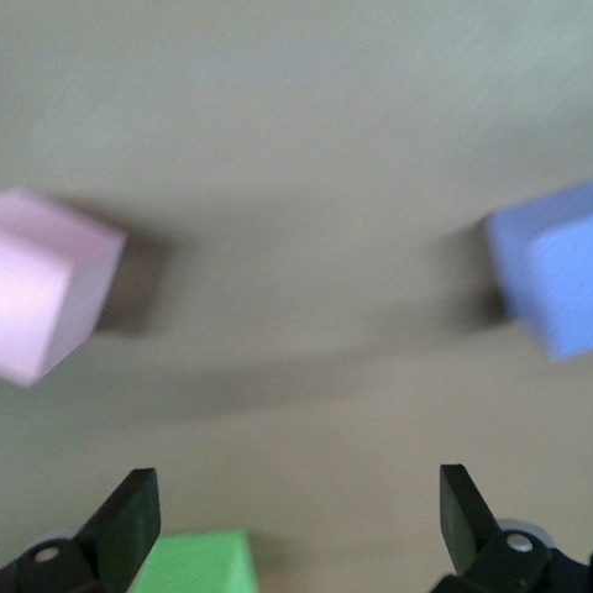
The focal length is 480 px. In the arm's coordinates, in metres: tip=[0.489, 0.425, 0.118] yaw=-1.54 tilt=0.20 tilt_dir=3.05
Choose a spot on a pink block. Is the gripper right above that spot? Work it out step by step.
Pink block: pixel (26, 264)
Going straight down, the gripper lands at: (316, 336)
Gap right in the picture ≈ -0.119 m
Gap up in the picture ≈ 0.060 m
Picture right, in the arm's axes = (cos(yaw), sin(yaw)) = (cos(-1.54), sin(-1.54)) = (0.031, -1.000)
Picture up, in the arm's axes = (-sin(yaw), cos(yaw)) = (1.000, 0.031)
Move = gap right × picture right + gap up × picture up = -0.119 × (0.031, -1.000) + 0.060 × (1.000, 0.031) = (0.056, 0.121) m
New position = tip + move = (0.489, 0.425) + (0.056, 0.121) = (0.545, 0.546) m
Distance to move = √(0.056² + 0.121²) = 0.133 m
Lined up (within 0.02 m)? 0.133 ≥ 0.02, so no
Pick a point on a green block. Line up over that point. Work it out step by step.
Green block: pixel (190, 562)
Going straight down, the gripper lands at: (316, 336)
Gap right in the picture ≈ -0.083 m
Gap up in the picture ≈ -0.147 m
Picture right, in the arm's axes = (cos(yaw), sin(yaw)) = (cos(-1.54), sin(-1.54)) = (0.031, -1.000)
Picture up, in the arm's axes = (-sin(yaw), cos(yaw)) = (1.000, 0.031)
Move = gap right × picture right + gap up × picture up = -0.083 × (0.031, -1.000) + (-0.147) × (1.000, 0.031) = (-0.150, 0.078) m
New position = tip + move = (0.489, 0.425) + (-0.150, 0.078) = (0.339, 0.503) m
Distance to move = √((-0.150)² + 0.078²) = 0.169 m
Lined up to begin with (within 0.02 m)? 0.169 ≥ 0.02, so no
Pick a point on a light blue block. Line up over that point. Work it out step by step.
Light blue block: pixel (589, 253)
Going straight down, the gripper lands at: (316, 336)
Gap right in the picture ≈ 0.119 m
Gap up in the picture ≈ 0.061 m
Picture right, in the arm's axes = (cos(yaw), sin(yaw)) = (cos(-1.54), sin(-1.54)) = (0.031, -1.000)
Picture up, in the arm's axes = (-sin(yaw), cos(yaw)) = (1.000, 0.031)
Move = gap right × picture right + gap up × picture up = 0.119 × (0.031, -1.000) + 0.061 × (1.000, 0.031) = (0.065, -0.117) m
New position = tip + move = (0.489, 0.425) + (0.065, -0.117) = (0.554, 0.308) m
Distance to move = √(0.065² + (-0.117)²) = 0.134 m
Lined up to begin with (within 0.02 m)? 0.134 ≥ 0.02, so no
